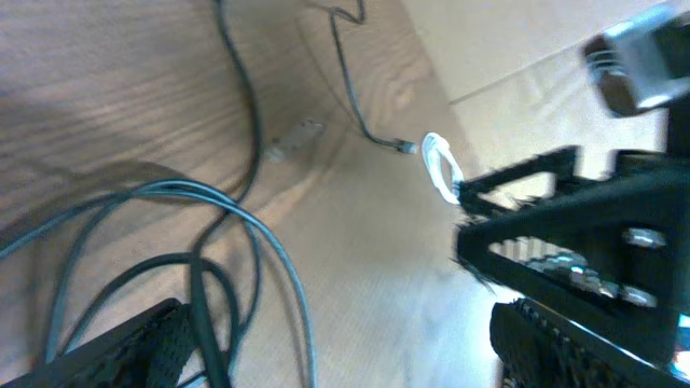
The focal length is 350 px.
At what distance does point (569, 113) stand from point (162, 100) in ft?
2.229

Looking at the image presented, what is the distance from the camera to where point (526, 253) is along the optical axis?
143 millimetres

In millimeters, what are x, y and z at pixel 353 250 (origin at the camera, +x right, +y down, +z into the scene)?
(5, 49, 309)

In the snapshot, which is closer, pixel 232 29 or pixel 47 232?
pixel 47 232

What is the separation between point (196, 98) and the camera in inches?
9.04

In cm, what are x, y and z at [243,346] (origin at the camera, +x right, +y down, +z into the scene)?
(-6.0, 8.7, 20.0)

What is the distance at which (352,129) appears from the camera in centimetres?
37.3

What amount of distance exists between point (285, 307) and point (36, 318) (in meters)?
0.128

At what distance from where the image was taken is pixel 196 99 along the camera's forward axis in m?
0.229

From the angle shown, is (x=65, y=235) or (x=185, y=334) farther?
(x=65, y=235)

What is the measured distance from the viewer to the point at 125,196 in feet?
0.570

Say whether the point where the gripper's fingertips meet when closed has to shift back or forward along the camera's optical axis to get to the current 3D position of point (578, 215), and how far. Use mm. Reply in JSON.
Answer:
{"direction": "forward", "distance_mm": 23}

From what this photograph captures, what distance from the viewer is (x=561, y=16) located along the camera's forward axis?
0.584m

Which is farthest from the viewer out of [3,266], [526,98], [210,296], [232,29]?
[526,98]

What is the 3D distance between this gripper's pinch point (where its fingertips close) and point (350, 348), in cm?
19.2

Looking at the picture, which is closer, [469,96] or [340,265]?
[340,265]

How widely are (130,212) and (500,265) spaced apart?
17.5 centimetres

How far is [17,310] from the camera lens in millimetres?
133

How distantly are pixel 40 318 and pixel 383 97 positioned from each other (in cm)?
40.7

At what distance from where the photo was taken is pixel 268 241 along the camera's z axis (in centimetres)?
23.9

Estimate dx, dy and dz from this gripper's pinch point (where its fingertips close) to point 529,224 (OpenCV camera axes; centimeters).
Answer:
(6.8, -2.3, 3.3)

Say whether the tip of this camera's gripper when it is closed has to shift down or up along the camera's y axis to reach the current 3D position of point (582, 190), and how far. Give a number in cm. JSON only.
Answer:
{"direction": "up", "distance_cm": 3.5}

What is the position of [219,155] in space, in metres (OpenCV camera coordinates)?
(-0.084, -0.026, 0.230)

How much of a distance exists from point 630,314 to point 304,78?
0.299 m

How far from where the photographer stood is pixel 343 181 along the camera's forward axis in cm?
33.0

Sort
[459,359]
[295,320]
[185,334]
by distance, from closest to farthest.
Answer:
[185,334], [295,320], [459,359]

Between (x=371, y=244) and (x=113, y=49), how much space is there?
0.244 meters
